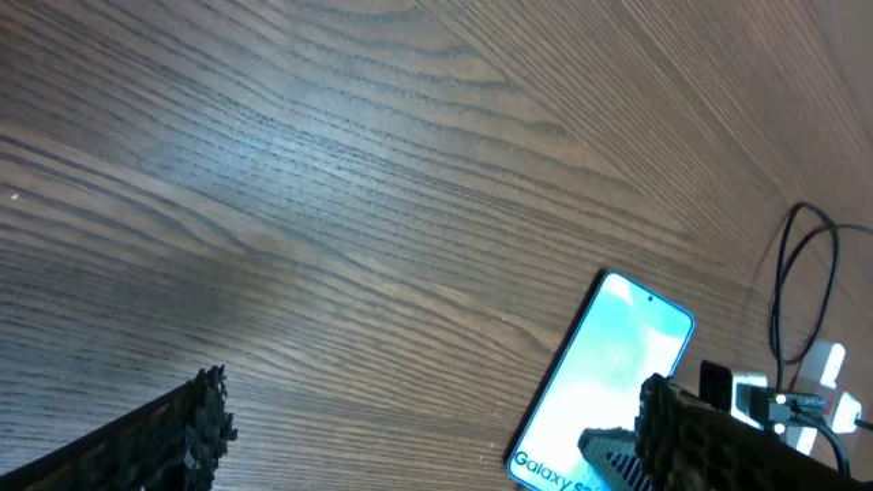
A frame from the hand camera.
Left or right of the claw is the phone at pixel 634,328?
right
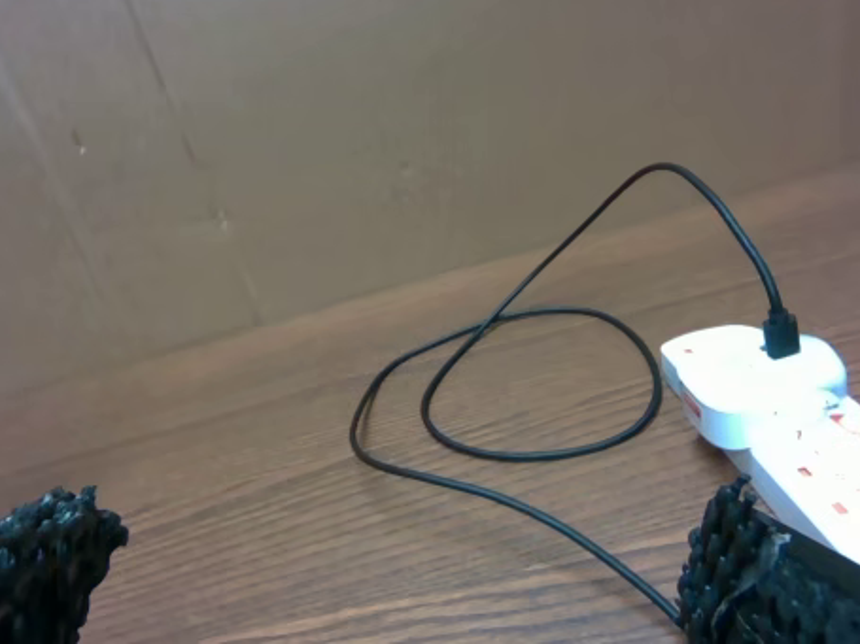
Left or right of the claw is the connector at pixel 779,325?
right
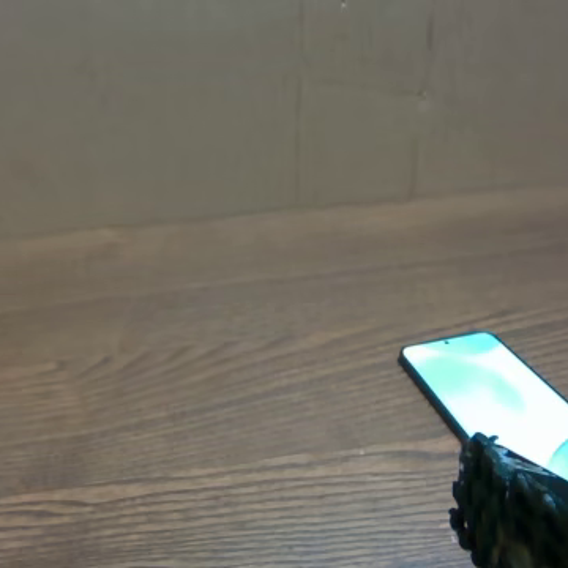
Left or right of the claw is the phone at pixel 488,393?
right
